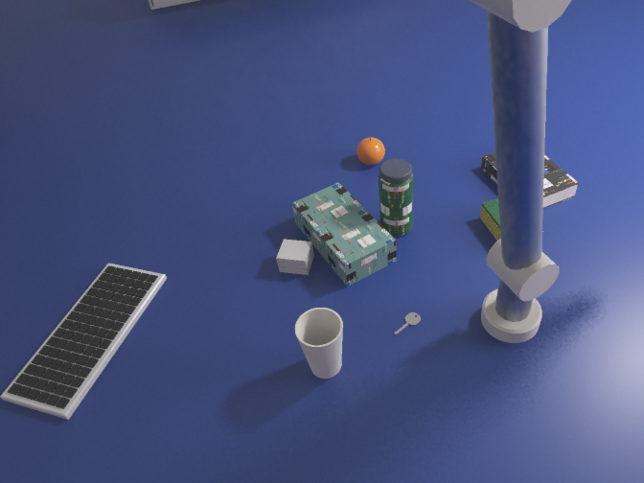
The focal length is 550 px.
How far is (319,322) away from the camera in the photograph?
87.1 cm

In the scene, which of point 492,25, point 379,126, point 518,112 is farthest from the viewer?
point 379,126

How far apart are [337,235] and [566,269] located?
0.426 m

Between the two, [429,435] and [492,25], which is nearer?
[492,25]

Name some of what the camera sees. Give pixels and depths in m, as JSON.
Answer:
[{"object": "jar", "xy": [396, 196], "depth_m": 1.012}, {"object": "keyboard", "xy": [84, 341], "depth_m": 0.972}, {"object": "block", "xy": [295, 257], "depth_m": 1.028}, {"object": "box", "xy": [344, 233], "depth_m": 1.029}]

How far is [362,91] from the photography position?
149.2 centimetres

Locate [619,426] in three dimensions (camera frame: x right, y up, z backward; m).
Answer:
(0.431, -0.268, -0.774)

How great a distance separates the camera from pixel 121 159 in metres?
1.380

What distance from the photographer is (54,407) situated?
89.0 centimetres

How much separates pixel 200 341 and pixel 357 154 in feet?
1.801

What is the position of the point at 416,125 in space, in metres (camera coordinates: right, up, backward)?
(0.235, 0.290, -1.355)

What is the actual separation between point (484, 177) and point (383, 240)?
1.094 feet

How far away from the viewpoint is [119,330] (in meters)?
0.983

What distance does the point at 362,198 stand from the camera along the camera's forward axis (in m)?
1.183

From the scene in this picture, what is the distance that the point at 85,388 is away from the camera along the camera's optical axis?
91.2 cm

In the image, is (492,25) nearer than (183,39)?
Yes

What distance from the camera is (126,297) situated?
1.034m

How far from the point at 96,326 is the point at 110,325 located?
28 mm
